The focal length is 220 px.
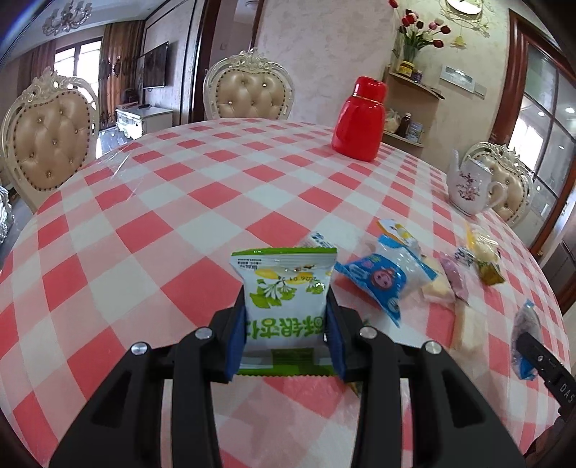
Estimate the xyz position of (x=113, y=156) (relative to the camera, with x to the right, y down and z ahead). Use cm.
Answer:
(-38.6, -17.8, 35.6)

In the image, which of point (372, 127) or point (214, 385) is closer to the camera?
point (214, 385)

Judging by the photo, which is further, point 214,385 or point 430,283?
point 430,283

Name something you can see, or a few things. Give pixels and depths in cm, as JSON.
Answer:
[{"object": "corner shelf", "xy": [412, 83], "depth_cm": 87.8}, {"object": "red flask", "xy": [356, 120], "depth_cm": 49.7}, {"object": "green-and-white snack packet", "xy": [284, 288], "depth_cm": 10.8}, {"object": "flowered teapot", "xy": [470, 187], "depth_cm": 41.1}, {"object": "desk", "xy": [172, 223], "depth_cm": 23.1}]

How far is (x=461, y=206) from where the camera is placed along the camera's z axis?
449 mm

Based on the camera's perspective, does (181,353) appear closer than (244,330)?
Yes

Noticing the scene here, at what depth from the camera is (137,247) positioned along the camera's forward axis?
0.193 m

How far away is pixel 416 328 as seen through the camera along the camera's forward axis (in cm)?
17.8

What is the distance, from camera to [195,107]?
206.5 cm

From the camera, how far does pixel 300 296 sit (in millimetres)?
107

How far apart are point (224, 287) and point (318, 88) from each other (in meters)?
1.374

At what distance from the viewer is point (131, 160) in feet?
1.145

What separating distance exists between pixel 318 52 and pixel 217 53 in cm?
155.5

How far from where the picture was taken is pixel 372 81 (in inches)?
17.56

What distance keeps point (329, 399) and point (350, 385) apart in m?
0.020

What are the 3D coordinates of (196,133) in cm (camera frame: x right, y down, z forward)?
(-24.8, -28.4, 52.5)

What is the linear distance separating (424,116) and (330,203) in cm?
129.3

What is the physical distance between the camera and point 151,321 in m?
0.140
